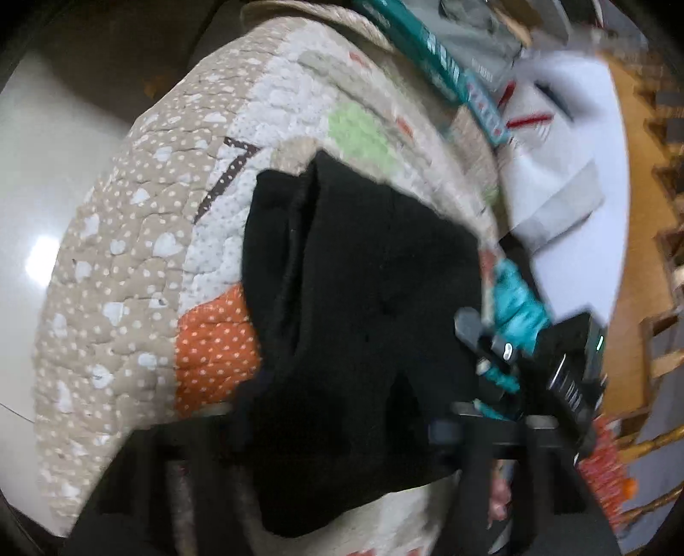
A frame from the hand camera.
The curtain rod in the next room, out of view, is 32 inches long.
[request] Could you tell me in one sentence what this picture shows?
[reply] A wrist or gripper camera looks down on a dark piece of folded cloth lying on a patterned quilted cover, with assorted clutter and a white surface off to the side.
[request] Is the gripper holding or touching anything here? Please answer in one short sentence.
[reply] It appears to be at the edge of the dark cloth, though a firm grip isn't clear.
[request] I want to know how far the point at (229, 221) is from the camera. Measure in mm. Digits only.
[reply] 123
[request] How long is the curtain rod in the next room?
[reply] 32 inches
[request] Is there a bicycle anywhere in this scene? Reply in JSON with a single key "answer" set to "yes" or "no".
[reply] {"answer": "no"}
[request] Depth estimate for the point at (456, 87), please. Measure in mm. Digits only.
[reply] 359
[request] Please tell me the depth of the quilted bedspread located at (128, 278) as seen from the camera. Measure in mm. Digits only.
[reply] 92
